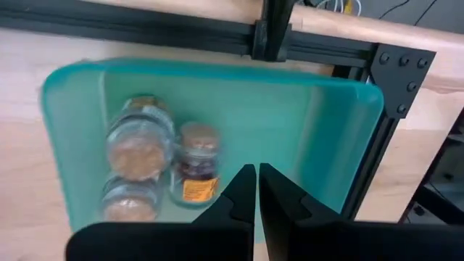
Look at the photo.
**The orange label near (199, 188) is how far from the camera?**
165 millimeters.

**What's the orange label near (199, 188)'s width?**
23 millimeters.

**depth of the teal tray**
215 millimeters.

